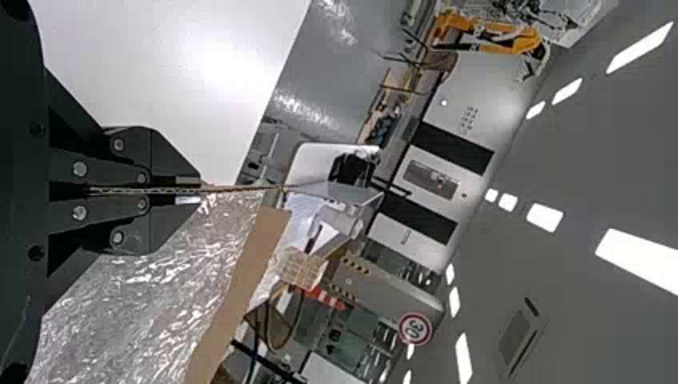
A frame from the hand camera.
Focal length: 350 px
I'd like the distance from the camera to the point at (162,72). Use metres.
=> 0.34 m from the camera.
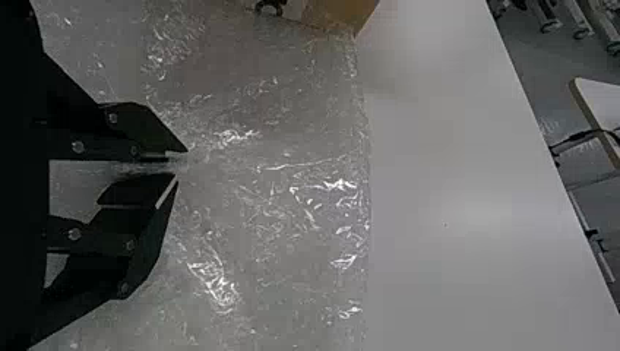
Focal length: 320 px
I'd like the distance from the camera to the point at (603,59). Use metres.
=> 2.88 m from the camera.
